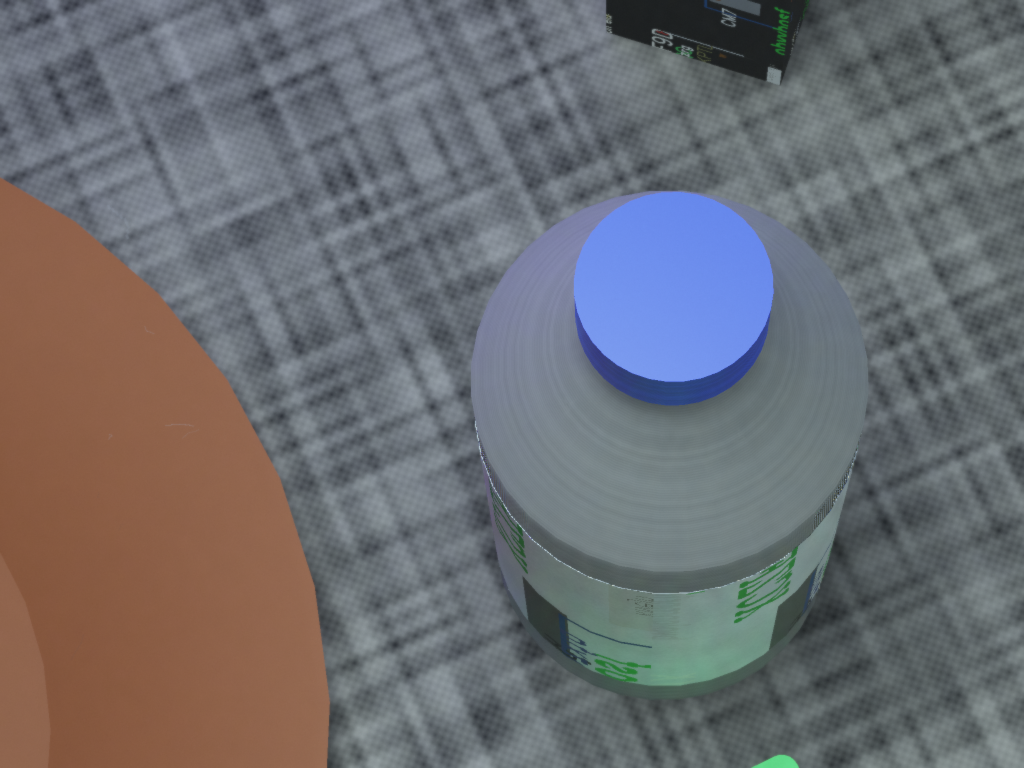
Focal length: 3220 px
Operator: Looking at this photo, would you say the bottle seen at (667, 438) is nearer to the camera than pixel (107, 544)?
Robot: Yes.
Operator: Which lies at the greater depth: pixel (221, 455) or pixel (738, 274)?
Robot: Pixel (221, 455).
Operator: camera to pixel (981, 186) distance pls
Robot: 65.6 cm.
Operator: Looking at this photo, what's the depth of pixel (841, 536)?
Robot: 63.7 cm.
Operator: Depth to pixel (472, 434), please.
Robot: 64.5 cm.
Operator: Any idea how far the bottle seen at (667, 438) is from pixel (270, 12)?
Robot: 20.5 cm.
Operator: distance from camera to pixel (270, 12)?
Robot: 67.2 cm.
